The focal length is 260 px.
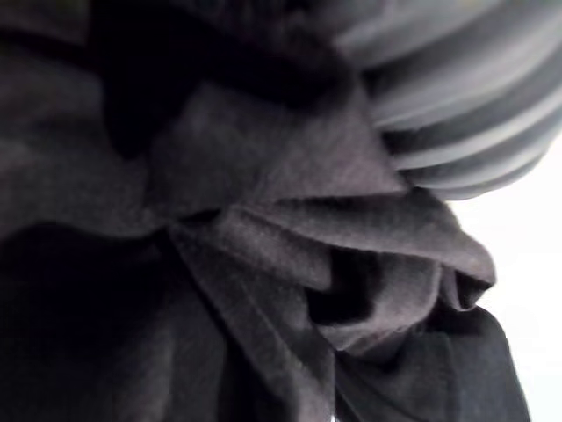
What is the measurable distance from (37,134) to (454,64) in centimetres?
7.7

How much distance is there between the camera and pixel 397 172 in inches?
2.67

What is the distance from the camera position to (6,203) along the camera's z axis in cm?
4.5

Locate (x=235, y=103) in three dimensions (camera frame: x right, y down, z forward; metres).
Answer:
(-0.011, -0.024, 0.055)

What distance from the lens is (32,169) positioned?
0.047 m

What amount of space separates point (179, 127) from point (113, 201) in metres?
0.020

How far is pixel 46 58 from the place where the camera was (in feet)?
0.155

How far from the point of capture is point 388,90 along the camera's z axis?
0.181 ft

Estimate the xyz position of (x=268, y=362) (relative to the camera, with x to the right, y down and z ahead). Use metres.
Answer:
(-0.005, 0.032, 0.059)

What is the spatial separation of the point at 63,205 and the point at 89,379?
31 mm

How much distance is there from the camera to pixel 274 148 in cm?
5.6

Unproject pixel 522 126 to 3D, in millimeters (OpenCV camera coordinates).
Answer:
(55, -22, 63)

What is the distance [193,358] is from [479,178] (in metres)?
0.083

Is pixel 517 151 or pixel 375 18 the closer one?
pixel 375 18

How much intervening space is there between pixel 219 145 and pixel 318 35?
0.093 feet

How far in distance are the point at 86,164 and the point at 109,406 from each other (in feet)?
0.140

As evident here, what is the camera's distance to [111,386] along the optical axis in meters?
0.044

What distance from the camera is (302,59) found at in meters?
0.053

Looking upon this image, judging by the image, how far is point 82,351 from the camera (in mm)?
45
